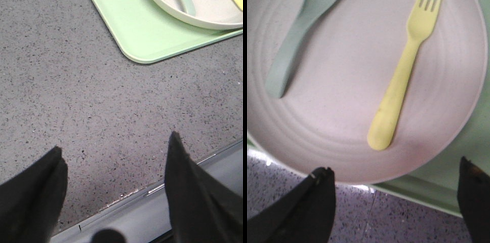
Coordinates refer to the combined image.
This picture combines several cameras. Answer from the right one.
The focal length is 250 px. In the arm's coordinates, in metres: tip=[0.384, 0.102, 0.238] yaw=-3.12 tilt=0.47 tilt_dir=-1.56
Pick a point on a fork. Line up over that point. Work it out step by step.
Fork: pixel (402, 86)
Spot straight below the gripper: (395, 165)
Error right in the image ≈ 0.009 m
Error up in the image ≈ 0.072 m
Image right, in the arm's axes = (cos(yaw), sin(yaw)) = (cos(-3.12), sin(-3.12)) = (-1.000, -0.022)
Image up, in the arm's axes = (-sin(yaw), cos(yaw)) = (0.022, -1.000)
Move = error right * image right + error up * image up = 0.009 * (-1.000, -0.022) + 0.072 * (0.022, -1.000) = (-0.007, -0.072) m
Target = tip + move = (0.384, 0.102) + (-0.007, -0.072) = (0.377, 0.030) m
Length of the move = sqrt((-0.007)^2 + (-0.072)^2) = 0.072 m
Lined up already (within 0.02 m)? 0.072 >= 0.02, so no
